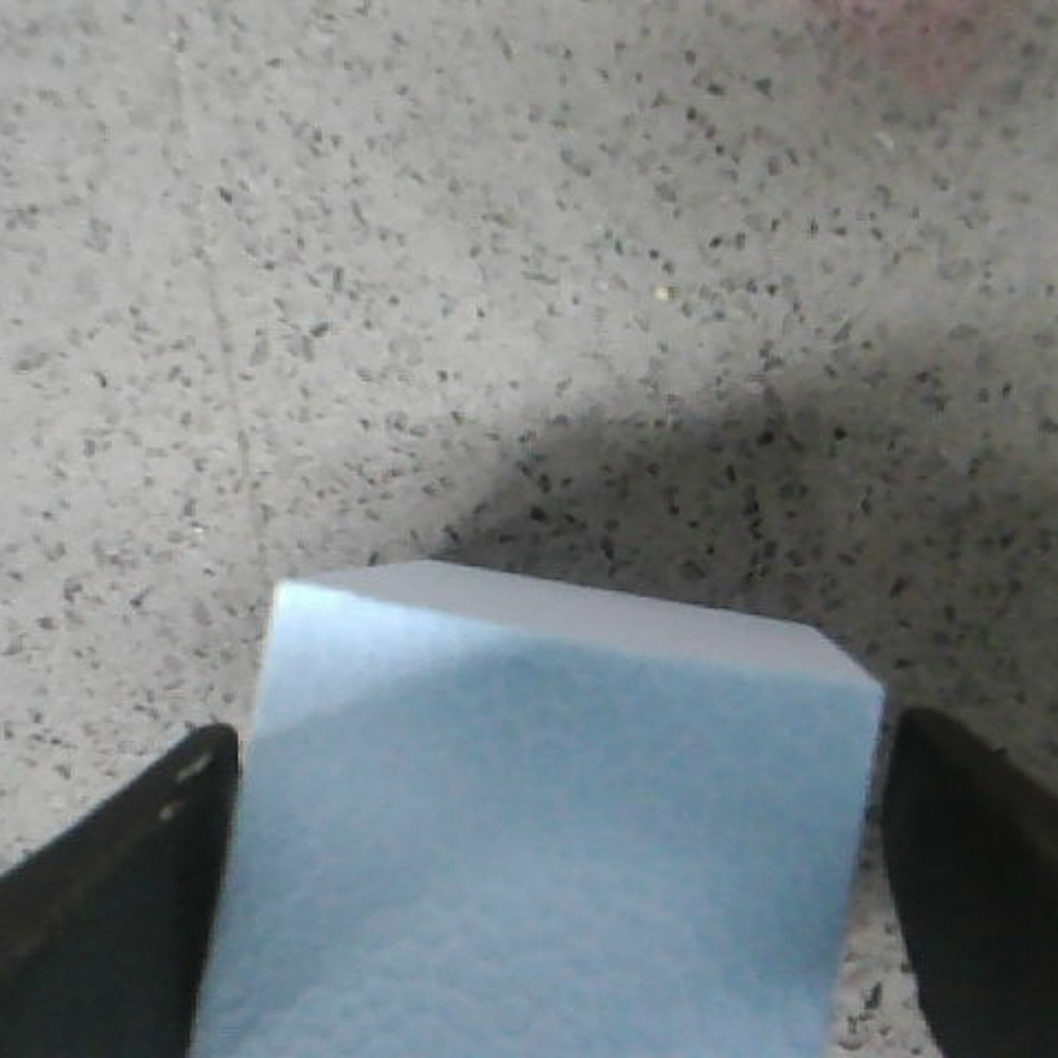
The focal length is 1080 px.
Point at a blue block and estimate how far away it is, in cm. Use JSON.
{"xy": [552, 816], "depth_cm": 10.4}
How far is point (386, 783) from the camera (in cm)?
10.5
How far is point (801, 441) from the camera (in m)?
0.162
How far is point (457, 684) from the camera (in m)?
0.105
